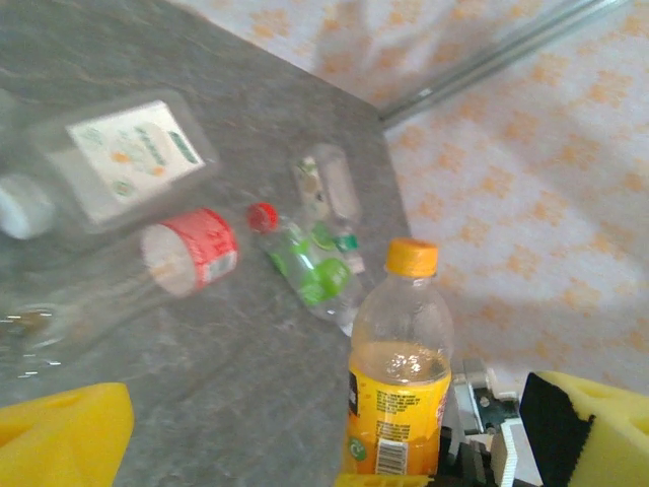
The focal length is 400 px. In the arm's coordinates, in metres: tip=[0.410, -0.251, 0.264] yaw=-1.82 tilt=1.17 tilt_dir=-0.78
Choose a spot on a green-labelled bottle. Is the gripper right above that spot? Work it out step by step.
Green-labelled bottle: at (309, 269)
Spot straight below the gripper: (13, 425)
Error right in the picture ≈ 0.202 m
Error up in the picture ≈ 0.154 m
Picture right, in the arm's axes = (cos(yaw), sin(yaw)) = (cos(-1.82), sin(-1.82)) = (-0.247, -0.969)
Picture up, in the arm's axes = (-sin(yaw), cos(yaw)) = (0.969, -0.247)
Move = error right × picture right + error up × picture up = 0.202 × (-0.247, -0.969) + 0.154 × (0.969, -0.247) = (0.099, -0.234) m
Goal = tip + move = (0.410, -0.251) + (0.099, -0.234) = (0.509, -0.485) m
Length of the move = √(0.099² + (-0.234)²) = 0.254 m
Lined up (within 0.02 m)? 0.254 ≥ 0.02, so no
